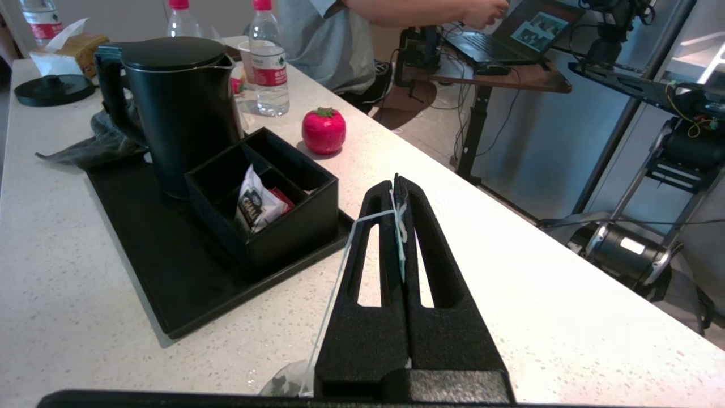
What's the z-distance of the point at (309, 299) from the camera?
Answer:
From the viewpoint of this photo, the point at (309, 299) is 392 mm away.
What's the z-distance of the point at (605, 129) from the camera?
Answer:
From the viewpoint of this photo, the point at (605, 129) is 1329 mm away.
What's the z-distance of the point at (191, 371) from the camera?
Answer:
From the viewpoint of this photo, the point at (191, 371) is 326 mm away.
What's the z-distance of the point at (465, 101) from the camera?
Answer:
From the viewpoint of this photo, the point at (465, 101) is 1683 mm away.
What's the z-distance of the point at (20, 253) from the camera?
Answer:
From the viewpoint of this photo, the point at (20, 253) is 427 mm away.
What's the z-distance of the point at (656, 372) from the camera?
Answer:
From the viewpoint of this photo, the point at (656, 372) is 338 mm away.
